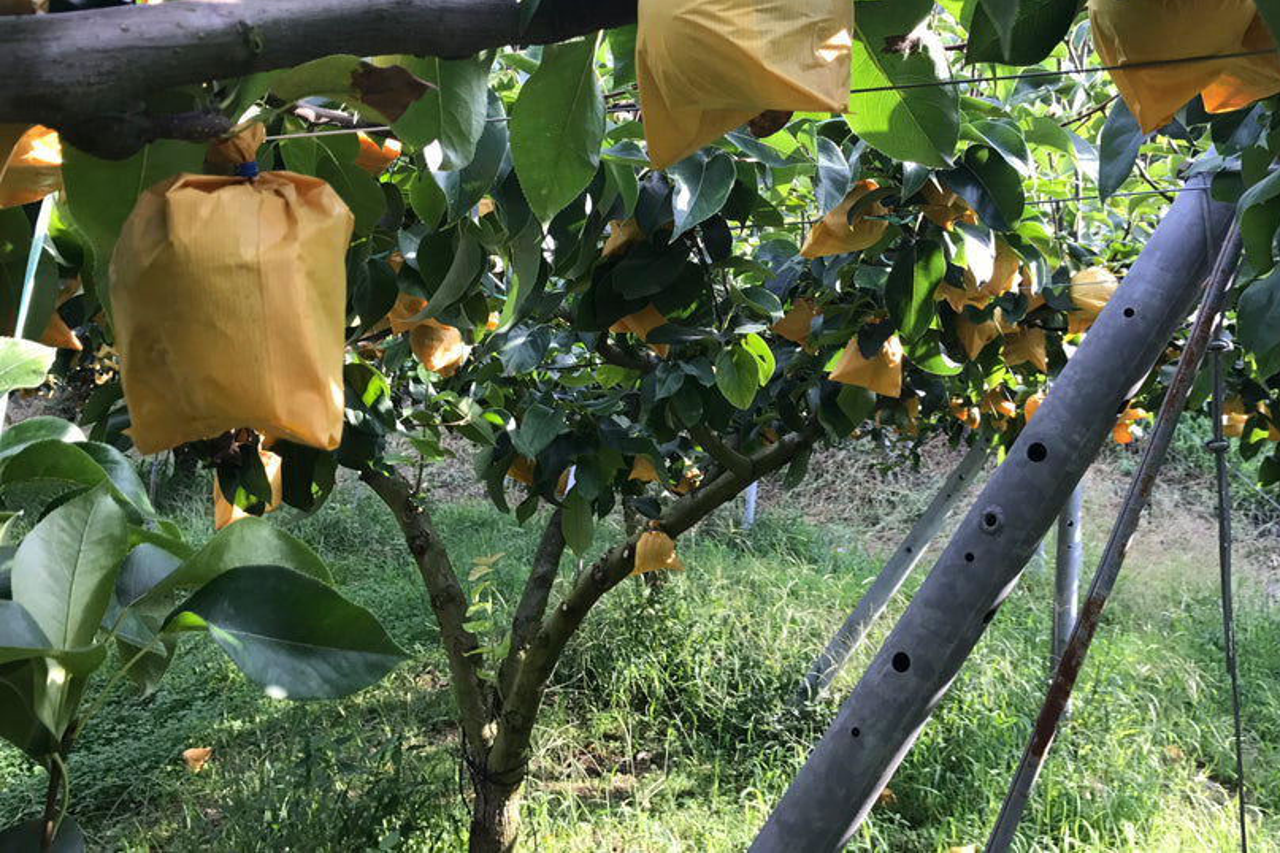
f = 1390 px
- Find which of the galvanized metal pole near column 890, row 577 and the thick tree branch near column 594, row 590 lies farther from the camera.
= galvanized metal pole
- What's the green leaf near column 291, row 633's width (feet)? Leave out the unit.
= 0.3
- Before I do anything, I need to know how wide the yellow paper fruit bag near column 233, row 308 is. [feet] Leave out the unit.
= 0.5
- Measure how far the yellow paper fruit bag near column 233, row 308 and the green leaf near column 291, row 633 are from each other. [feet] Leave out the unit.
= 0.7
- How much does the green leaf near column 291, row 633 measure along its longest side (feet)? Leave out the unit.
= 0.5
